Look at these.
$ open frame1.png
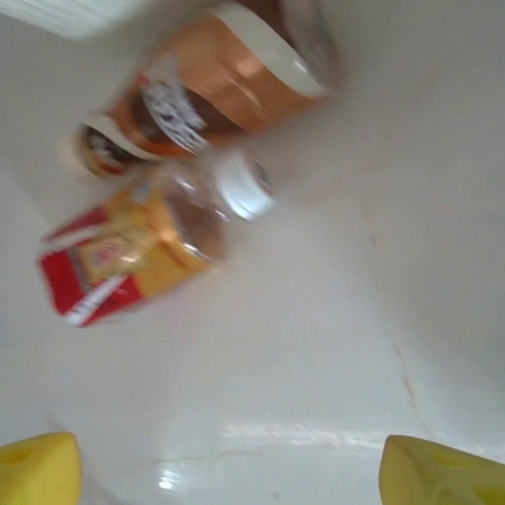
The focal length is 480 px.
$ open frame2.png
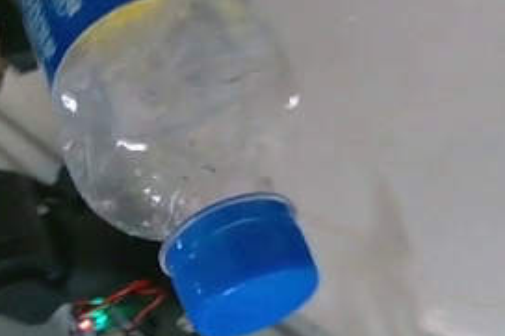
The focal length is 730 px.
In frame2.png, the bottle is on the left.
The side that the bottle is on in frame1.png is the left.
